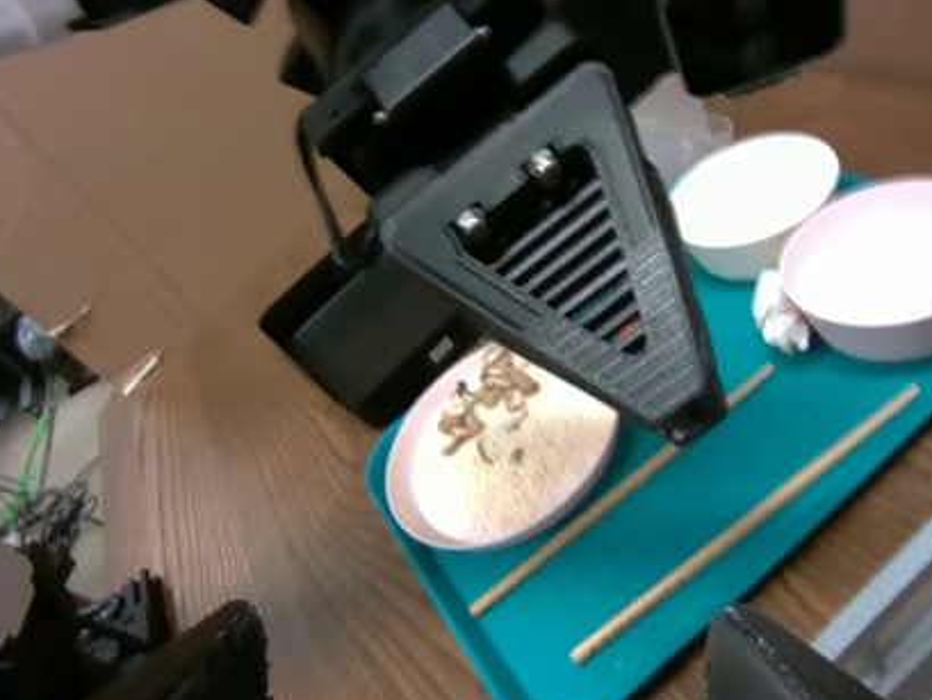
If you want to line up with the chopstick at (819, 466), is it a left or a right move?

For the chopstick at (819, 466), it's right.

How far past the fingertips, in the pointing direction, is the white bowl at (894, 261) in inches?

Approx. 13.8 in.

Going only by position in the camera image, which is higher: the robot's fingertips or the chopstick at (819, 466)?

In the camera image, the chopstick at (819, 466) appears higher than the robot's fingertips.

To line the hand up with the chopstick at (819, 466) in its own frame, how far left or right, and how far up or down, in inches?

The in-plane displacement from the gripper axis to the chopstick at (819, 466) amounts to 7.1 in to the right and 5.6 in down.

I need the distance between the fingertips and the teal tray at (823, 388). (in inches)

15.6 in from the fingertips.

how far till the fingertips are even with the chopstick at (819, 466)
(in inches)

Estimated 10.7 in.

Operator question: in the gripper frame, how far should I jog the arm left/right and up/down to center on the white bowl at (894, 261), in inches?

The gripper should go 9.4 in to the right and 2.0 in down.

